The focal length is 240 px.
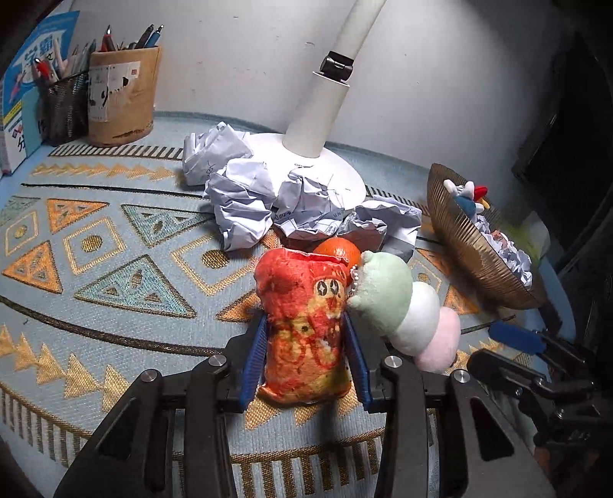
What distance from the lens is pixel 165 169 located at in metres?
0.193

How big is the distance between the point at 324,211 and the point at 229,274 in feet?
0.276

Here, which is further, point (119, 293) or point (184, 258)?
point (184, 258)

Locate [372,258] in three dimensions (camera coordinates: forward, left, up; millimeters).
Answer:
(131, -39, -1)

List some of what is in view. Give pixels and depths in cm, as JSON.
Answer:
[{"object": "patterned mat", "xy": [115, 268], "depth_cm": 11.8}, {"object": "red snack-bag plush", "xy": [303, 326], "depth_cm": 10.3}]

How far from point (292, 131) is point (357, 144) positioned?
5.47 inches

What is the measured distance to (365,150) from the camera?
0.350 meters

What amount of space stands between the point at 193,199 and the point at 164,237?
49mm

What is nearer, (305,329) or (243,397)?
(243,397)

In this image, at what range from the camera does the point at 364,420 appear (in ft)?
0.375

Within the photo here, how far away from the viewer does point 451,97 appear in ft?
0.880

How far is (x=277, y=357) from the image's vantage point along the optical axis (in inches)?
4.07

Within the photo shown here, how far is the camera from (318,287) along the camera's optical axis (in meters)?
0.109

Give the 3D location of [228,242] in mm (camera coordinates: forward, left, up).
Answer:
(151, 50, 9)

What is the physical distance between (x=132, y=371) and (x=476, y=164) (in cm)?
59.9

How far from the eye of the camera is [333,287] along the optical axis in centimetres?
11.3

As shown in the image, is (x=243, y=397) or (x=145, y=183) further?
(x=145, y=183)

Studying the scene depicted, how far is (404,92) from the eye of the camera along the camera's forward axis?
0.271m
